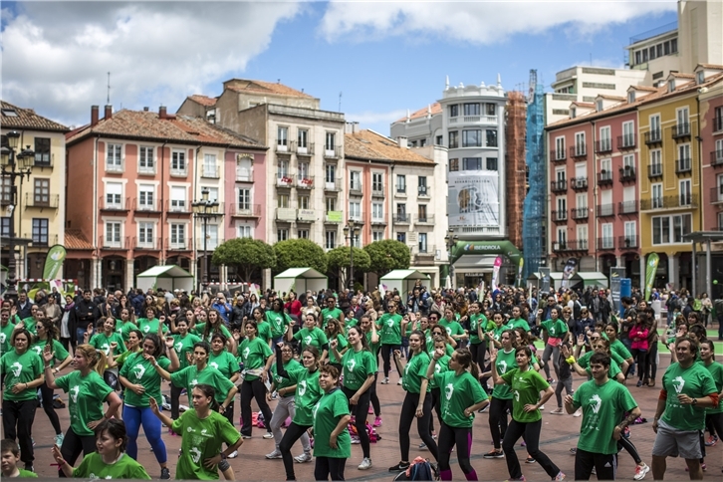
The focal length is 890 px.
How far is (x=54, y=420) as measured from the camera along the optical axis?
11438 mm

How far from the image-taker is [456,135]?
253 ft

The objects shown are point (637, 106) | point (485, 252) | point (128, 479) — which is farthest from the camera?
point (485, 252)

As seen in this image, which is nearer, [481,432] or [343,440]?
[343,440]

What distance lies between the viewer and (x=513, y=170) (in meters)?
77.1

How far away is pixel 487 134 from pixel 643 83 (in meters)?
13.5

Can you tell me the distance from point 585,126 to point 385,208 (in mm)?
15625

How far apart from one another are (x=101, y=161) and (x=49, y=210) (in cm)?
458

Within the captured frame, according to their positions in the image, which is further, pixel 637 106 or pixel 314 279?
pixel 637 106

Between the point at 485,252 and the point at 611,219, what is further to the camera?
the point at 485,252

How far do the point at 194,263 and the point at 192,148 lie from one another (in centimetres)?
784

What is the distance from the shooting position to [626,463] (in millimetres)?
11148

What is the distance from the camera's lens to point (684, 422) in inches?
339

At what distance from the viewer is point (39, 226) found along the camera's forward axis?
52875 mm

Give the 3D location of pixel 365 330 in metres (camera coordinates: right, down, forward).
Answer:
(0.07, 1.44, 14.48)

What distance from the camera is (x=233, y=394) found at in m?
9.44

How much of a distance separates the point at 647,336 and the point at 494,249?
178 ft

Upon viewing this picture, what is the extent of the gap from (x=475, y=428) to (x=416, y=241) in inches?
2154

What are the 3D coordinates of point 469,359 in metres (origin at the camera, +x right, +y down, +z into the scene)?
(1.15, 1.26, 9.54)

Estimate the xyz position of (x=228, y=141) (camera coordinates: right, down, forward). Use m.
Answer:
(-9.00, -6.71, 60.53)

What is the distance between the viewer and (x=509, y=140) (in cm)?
7725

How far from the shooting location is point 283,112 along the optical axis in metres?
62.1

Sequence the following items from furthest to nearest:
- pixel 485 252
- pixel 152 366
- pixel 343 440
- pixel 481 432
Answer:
pixel 485 252 → pixel 481 432 → pixel 152 366 → pixel 343 440
